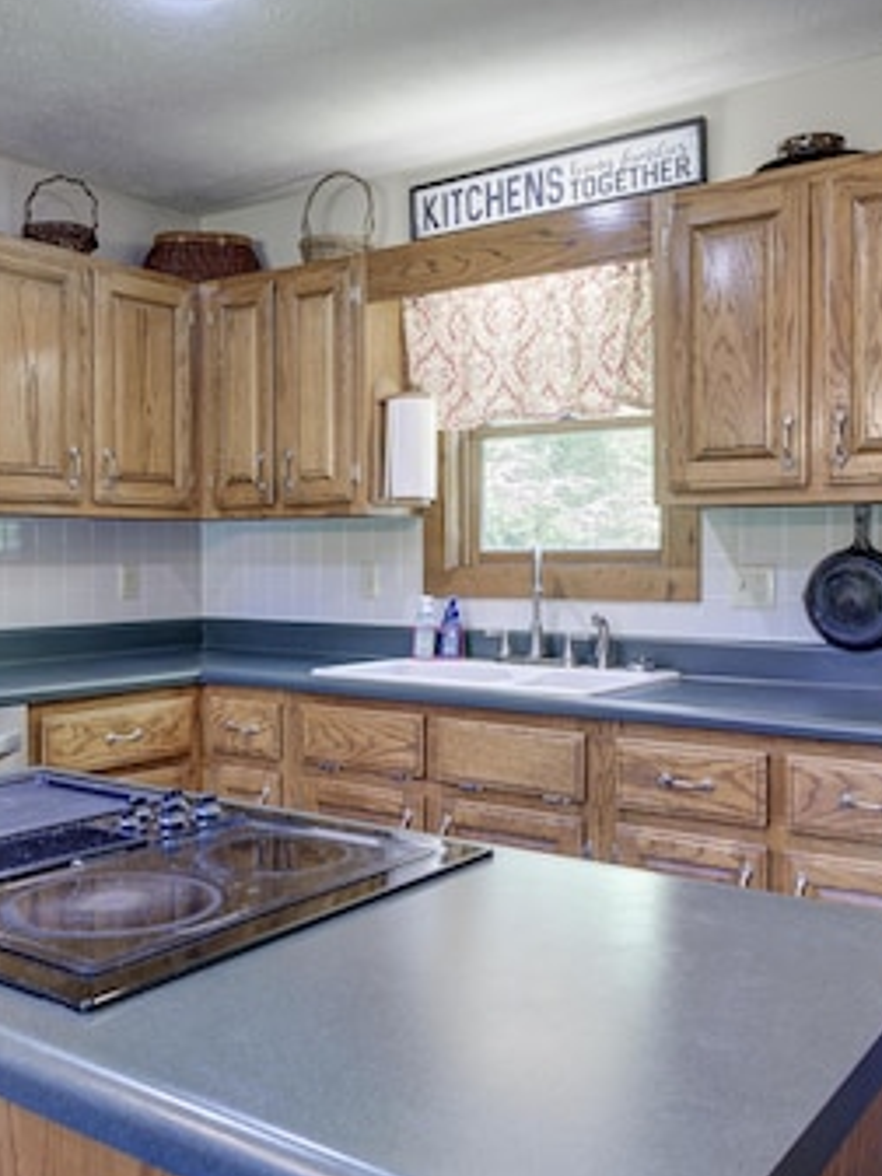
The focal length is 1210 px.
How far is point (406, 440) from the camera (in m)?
3.500
